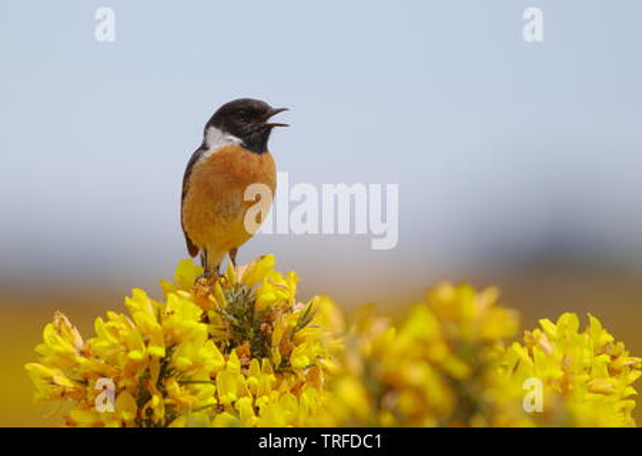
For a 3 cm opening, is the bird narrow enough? no
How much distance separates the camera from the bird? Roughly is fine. 68 cm
